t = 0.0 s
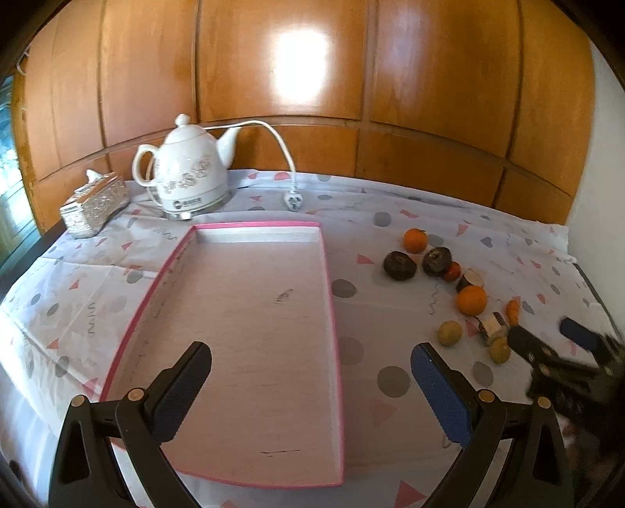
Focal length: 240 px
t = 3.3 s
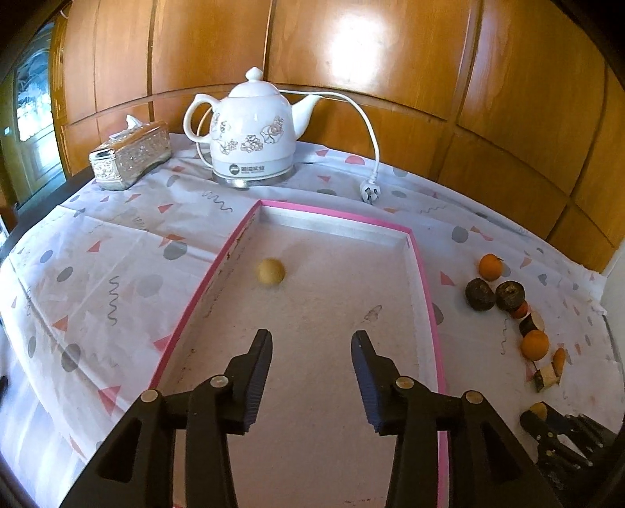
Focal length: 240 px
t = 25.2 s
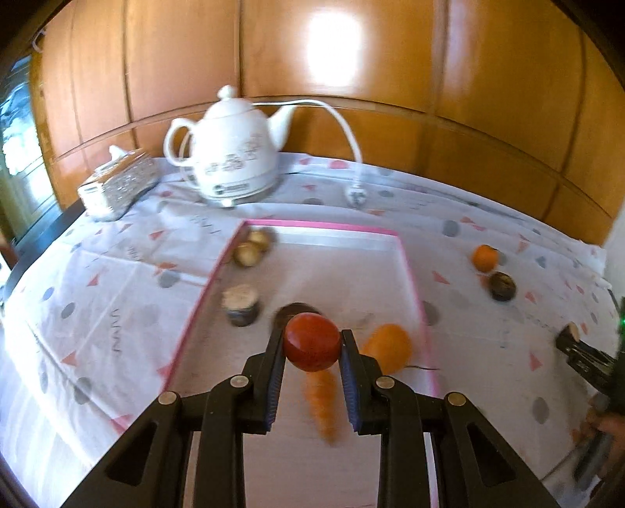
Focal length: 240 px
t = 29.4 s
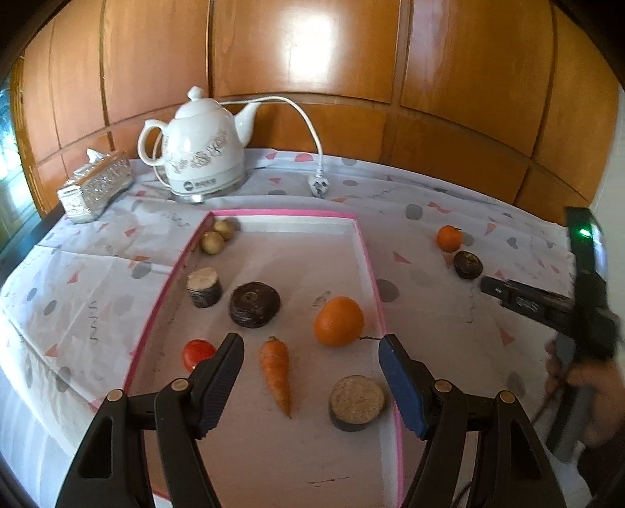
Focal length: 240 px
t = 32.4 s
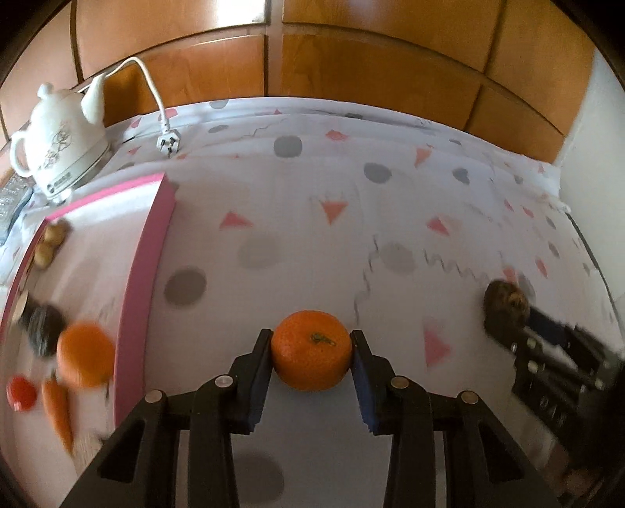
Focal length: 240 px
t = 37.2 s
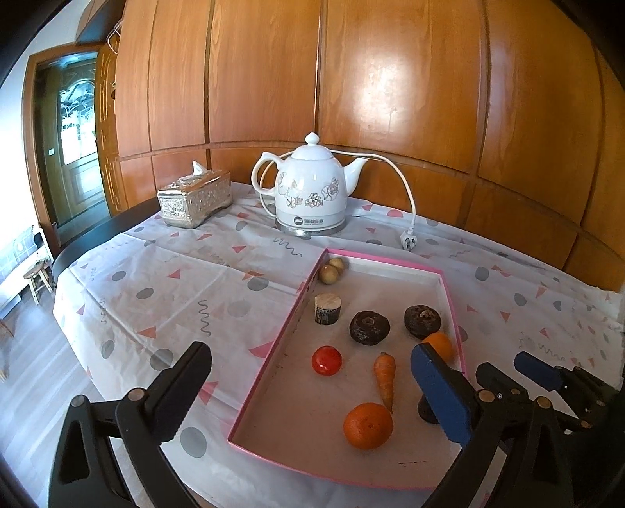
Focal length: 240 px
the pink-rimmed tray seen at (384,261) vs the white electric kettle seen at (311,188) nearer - the pink-rimmed tray
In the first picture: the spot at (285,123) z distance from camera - 45 cm
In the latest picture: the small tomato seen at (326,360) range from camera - 21 cm
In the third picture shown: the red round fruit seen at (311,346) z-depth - 10 cm
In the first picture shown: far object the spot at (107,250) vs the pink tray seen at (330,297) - the spot at (107,250)
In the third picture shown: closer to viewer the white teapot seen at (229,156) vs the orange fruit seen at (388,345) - the orange fruit
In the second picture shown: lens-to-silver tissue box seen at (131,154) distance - 33 cm
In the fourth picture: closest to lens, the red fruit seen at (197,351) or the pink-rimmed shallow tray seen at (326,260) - the red fruit
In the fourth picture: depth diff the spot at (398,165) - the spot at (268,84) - 9 cm
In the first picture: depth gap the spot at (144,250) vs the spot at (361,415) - 16 cm
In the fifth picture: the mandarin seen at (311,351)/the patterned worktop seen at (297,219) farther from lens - the patterned worktop
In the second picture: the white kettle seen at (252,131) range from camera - 30 cm
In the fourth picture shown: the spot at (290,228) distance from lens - 29 cm
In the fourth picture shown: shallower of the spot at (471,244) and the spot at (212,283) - the spot at (212,283)
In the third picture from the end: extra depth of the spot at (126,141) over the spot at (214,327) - 26 cm
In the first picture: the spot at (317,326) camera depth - 22 cm
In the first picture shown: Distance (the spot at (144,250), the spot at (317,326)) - 30 cm
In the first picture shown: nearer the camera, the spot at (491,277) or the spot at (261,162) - the spot at (491,277)
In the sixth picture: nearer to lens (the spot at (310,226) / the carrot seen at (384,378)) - the carrot seen at (384,378)
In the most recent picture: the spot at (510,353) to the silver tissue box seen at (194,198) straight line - 65 cm
